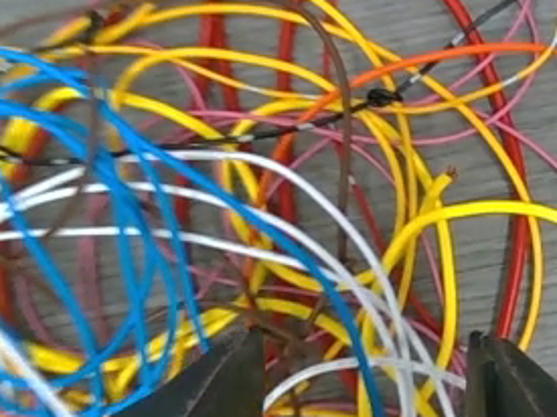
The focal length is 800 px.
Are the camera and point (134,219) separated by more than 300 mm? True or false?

False

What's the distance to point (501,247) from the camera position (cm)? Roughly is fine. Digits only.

19

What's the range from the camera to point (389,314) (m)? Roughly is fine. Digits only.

0.17

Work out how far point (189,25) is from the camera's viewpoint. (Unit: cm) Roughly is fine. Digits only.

21

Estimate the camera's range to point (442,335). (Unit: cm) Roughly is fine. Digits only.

19

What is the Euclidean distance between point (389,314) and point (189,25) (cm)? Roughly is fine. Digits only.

9

